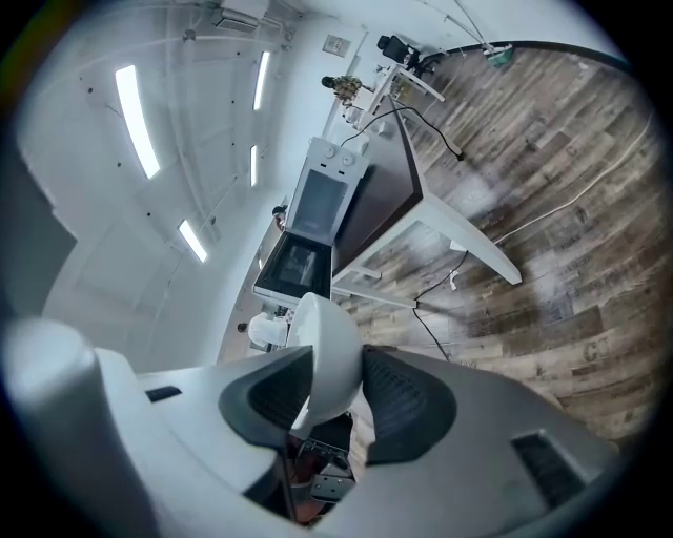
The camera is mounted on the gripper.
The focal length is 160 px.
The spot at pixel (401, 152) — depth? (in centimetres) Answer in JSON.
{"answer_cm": 33.4}
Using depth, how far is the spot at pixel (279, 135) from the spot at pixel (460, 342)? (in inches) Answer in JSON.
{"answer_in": 212.5}
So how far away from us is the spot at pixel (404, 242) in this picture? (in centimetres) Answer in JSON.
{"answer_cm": 145.9}
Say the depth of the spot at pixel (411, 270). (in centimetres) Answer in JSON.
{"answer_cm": 126.0}
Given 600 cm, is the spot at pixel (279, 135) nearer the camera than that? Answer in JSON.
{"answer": true}
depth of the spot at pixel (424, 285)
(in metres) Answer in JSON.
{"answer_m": 1.082}
